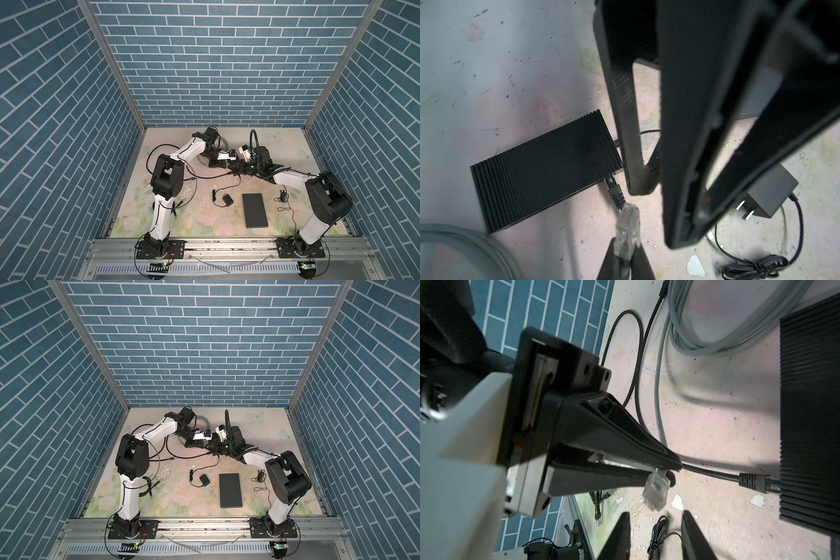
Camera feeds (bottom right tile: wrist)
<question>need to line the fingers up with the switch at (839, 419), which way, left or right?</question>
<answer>right</answer>
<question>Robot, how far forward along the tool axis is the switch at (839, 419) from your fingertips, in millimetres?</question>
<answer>29 millimetres</answer>
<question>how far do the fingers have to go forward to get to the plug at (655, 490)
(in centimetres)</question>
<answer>0.5 centimetres</answer>
